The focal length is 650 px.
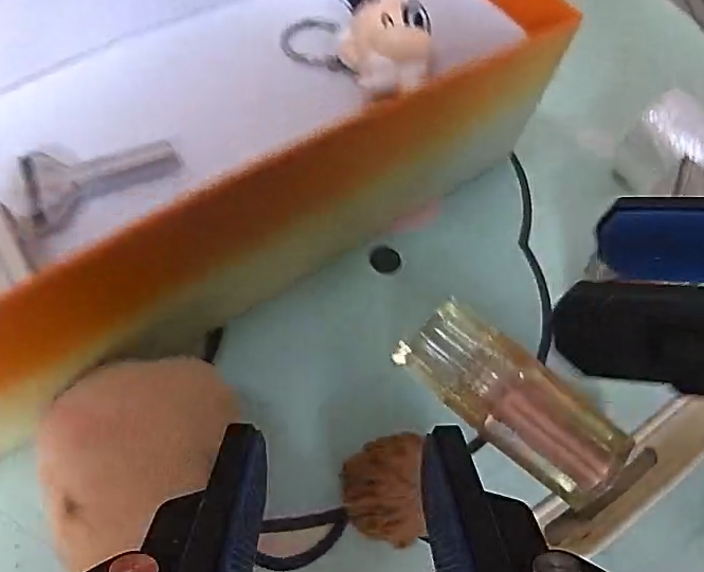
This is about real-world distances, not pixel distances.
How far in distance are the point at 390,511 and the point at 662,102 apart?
6.62 inches

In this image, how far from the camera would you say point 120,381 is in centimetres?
13.4

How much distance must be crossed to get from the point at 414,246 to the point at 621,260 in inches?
3.18

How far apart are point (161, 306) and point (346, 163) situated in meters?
0.05

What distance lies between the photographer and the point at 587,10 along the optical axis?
310 millimetres

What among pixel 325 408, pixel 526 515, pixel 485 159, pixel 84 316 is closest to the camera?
pixel 526 515

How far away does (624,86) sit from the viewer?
0.918ft

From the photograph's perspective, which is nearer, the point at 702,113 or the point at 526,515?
the point at 526,515

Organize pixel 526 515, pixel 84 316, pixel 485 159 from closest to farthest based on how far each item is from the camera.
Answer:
1. pixel 526 515
2. pixel 84 316
3. pixel 485 159

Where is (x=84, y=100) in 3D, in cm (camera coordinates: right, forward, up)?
(-9.3, 20.7, 6.5)

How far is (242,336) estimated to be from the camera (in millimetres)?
181

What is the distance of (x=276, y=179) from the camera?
0.13m

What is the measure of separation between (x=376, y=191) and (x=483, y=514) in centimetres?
10.2

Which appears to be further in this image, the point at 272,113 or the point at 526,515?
the point at 272,113

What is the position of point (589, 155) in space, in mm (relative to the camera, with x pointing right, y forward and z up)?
(96, 248, 53)

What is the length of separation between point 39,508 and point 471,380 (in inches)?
4.66

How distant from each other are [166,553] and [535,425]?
0.11 metres

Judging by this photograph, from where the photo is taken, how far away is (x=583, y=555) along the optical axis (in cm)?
16.6

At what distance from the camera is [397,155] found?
0.16 m

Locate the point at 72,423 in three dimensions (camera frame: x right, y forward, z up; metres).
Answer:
(-0.060, 0.128, -0.029)

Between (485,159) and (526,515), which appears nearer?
(526,515)

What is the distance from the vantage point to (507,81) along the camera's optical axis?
0.17 m

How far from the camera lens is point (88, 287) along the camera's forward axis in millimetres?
115
